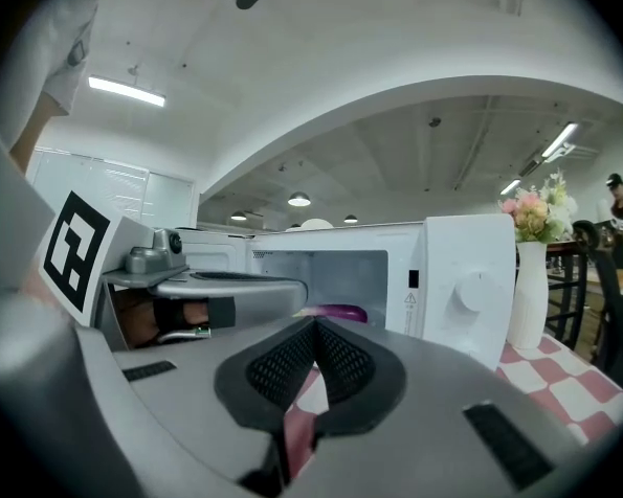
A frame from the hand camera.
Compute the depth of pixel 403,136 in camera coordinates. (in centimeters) 207.1 centimeters.
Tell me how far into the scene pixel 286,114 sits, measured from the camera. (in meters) 1.401 meters.
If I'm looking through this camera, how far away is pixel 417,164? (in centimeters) 270.5 centimeters.
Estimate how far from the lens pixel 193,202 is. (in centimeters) 262.3 centimeters.
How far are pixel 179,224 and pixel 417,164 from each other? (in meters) 4.906 meters.
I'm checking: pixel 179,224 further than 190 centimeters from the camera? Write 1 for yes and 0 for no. 1
